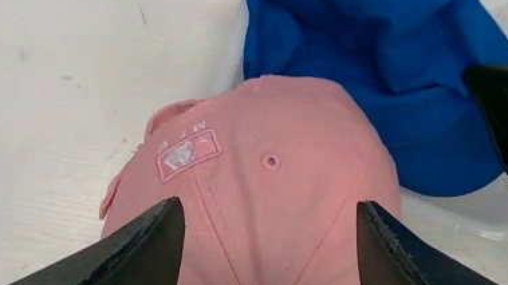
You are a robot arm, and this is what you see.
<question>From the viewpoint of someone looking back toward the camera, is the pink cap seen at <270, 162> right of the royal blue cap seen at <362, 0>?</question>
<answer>yes</answer>
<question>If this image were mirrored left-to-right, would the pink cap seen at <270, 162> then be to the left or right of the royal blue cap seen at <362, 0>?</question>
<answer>right</answer>
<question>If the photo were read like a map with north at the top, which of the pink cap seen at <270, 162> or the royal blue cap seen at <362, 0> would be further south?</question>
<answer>the pink cap</answer>
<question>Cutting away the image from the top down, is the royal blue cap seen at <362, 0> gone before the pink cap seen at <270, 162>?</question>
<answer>yes</answer>
